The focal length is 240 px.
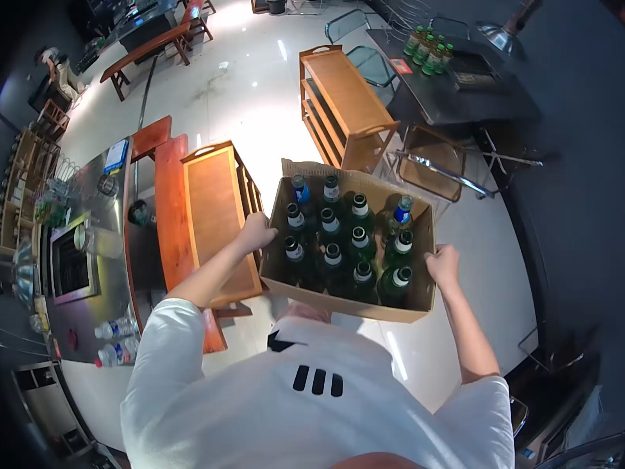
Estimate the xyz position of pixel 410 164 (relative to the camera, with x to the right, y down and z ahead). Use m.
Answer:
(0.709, -0.517, 1.607)

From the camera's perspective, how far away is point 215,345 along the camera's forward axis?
96.7 centimetres

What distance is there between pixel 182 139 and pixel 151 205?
486 mm

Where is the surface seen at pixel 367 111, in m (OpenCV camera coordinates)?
(0.238, -0.562, 0.965)

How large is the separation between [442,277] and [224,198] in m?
0.89

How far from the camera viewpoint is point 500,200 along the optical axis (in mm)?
1537

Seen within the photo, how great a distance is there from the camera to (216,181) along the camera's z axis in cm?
96.0

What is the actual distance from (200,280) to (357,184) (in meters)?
0.38

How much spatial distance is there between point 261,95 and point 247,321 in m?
1.71

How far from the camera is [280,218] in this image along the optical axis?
55.9 centimetres

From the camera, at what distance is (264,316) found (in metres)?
1.42

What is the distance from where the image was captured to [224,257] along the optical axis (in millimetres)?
390

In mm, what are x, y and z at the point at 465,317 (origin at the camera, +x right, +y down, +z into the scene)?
(264, 147, 338)

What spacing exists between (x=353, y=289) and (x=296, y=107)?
1550mm

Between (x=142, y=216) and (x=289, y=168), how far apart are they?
4.427ft

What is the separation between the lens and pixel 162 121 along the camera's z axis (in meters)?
1.23

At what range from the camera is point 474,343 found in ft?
1.01

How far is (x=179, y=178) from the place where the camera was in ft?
3.71
